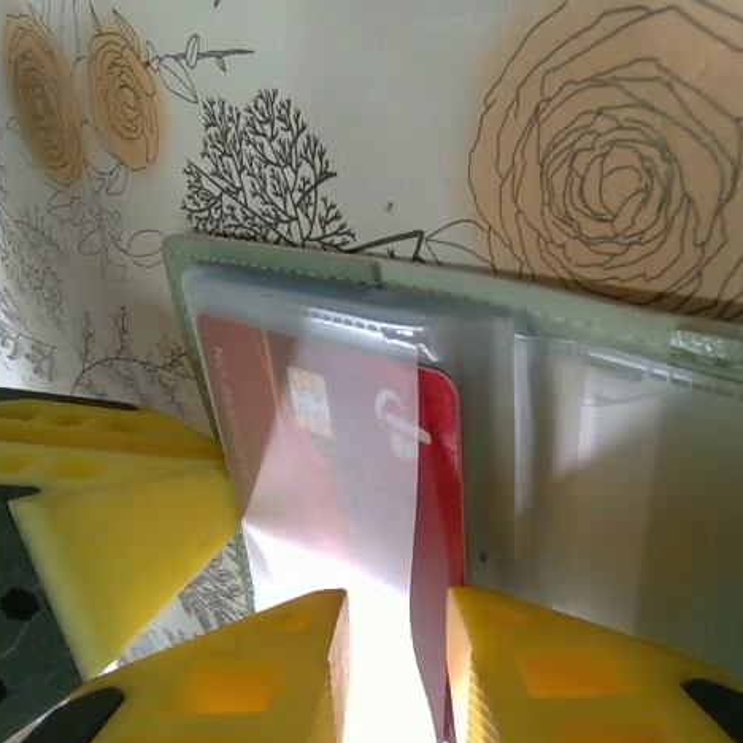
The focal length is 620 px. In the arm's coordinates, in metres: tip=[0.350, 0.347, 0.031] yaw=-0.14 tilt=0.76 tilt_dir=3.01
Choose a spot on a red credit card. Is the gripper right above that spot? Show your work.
Red credit card: at (286, 397)
Where the gripper would land: (431, 590)
Error right in the picture ≈ -0.030 m
Error up in the picture ≈ 0.025 m
Picture right, in the arm's axes = (cos(yaw), sin(yaw)) = (cos(-0.14), sin(-0.14)) = (0.990, -0.140)
Picture up, in the arm's axes = (-sin(yaw), cos(yaw)) = (0.140, 0.990)
Move = error right · picture right + error up · picture up = -0.030 · (0.990, -0.140) + 0.025 · (0.140, 0.990) = (-0.026, 0.029) m
Target = tip + move = (0.350, 0.347) + (-0.026, 0.029) = (0.324, 0.376) m
Distance to move = √((-0.026)² + 0.029²) = 0.039 m
Lined up (within 0.02 m)? 0.039 ≥ 0.02, so no
